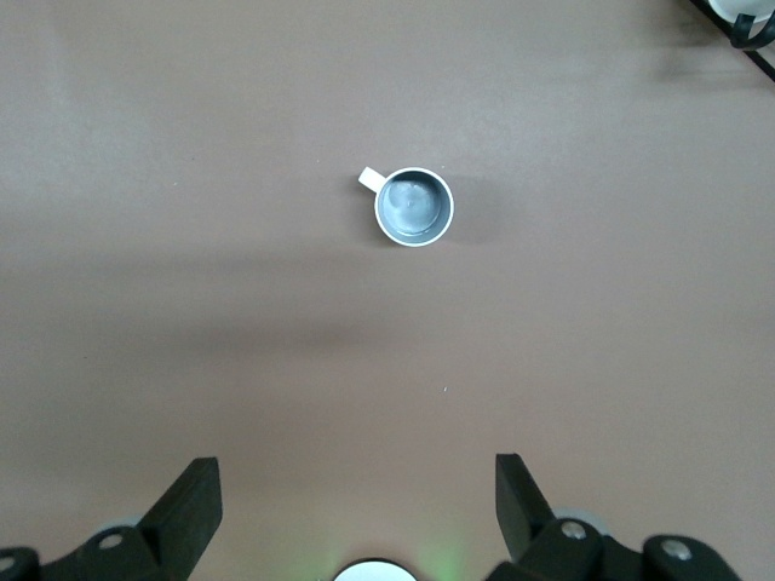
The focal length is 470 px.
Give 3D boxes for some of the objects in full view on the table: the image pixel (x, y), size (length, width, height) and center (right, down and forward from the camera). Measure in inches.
1. white mug: [414, 206]; [4.3, 3.7, 0.9]; [1.0, -4.0, 22.8] in

